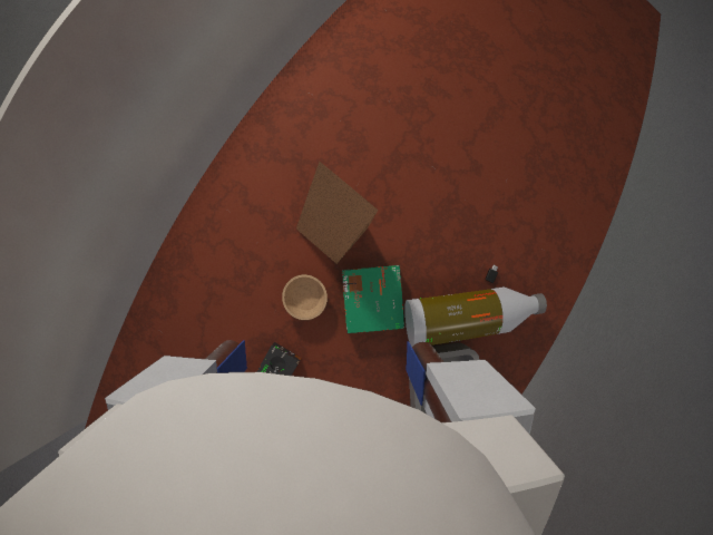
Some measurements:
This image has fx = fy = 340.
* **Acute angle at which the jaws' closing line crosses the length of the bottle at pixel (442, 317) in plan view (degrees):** 6°
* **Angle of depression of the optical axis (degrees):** 88°
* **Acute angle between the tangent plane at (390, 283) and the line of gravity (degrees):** 90°
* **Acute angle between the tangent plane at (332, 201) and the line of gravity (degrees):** 24°
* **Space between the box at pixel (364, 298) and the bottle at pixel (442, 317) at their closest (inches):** 0.2 inches
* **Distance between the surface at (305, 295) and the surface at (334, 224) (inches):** 4.9 inches
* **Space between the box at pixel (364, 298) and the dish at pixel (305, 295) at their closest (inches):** 0.9 inches
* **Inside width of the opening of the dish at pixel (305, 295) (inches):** 2.2 inches
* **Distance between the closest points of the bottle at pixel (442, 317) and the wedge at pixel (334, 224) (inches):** 4.0 inches
